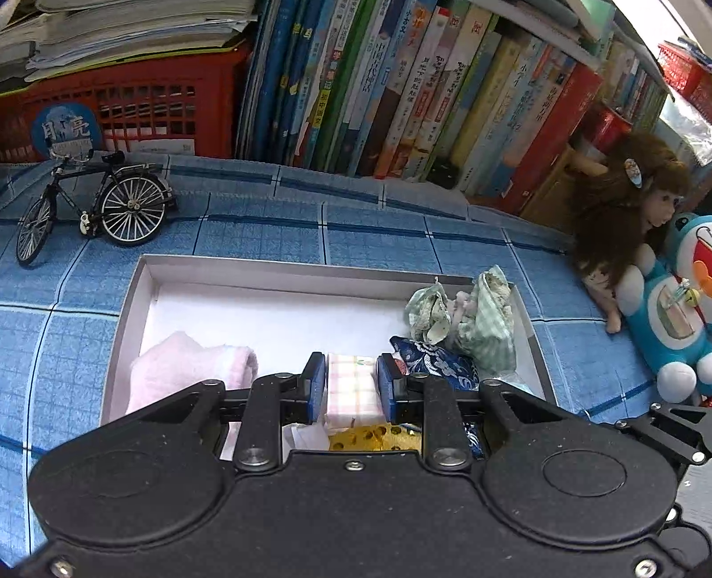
Q: Checking: how far is the spot at [282, 110] from my camera right now?
a) 0.270 metres
b) 1.001 metres
c) 1.929 metres
d) 0.520 metres
A: a) 0.270 metres
Q: Order the spot at [172, 347] and the spot at [387, 375] by distance to the camera: which is closest?
a) the spot at [387, 375]
b) the spot at [172, 347]
A: a) the spot at [387, 375]
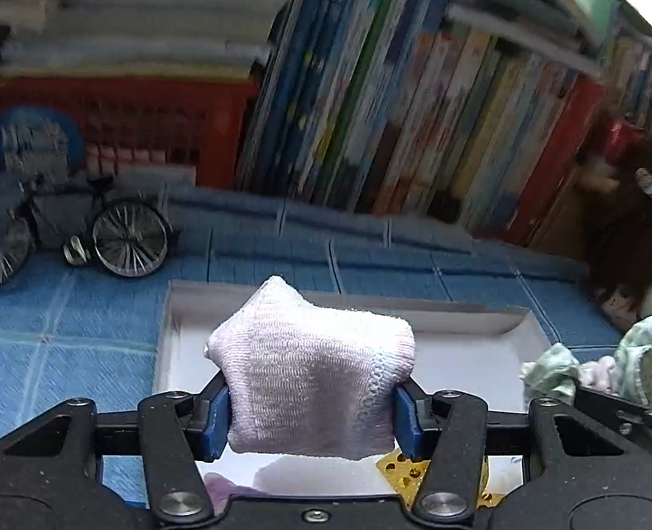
Q: Checking: how far is the spot at [548, 306] from my camera right now?
a) 0.436 metres
b) 0.663 metres
A: a) 0.436 metres
Q: Order the spot at [389, 228] and the spot at [50, 170] by distance to the camera: which is closest?
a) the spot at [50, 170]
b) the spot at [389, 228]
A: a) the spot at [50, 170]
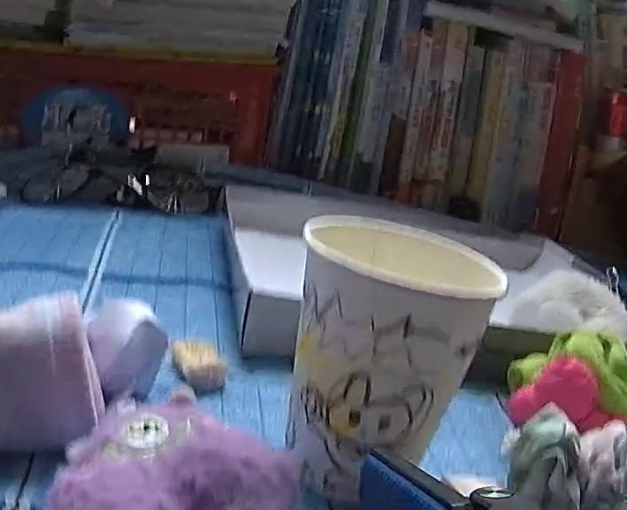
Q: Checking: how far is the spot at [337, 468] from my camera right now?
a) 0.122 metres
b) 0.065 metres
c) 0.427 metres
d) 0.228 metres
A: d) 0.228 metres
Q: Order the spot at [525, 397] and the spot at [53, 192] by distance to the camera: which is closest?
a) the spot at [53, 192]
b) the spot at [525, 397]
A: b) the spot at [525, 397]
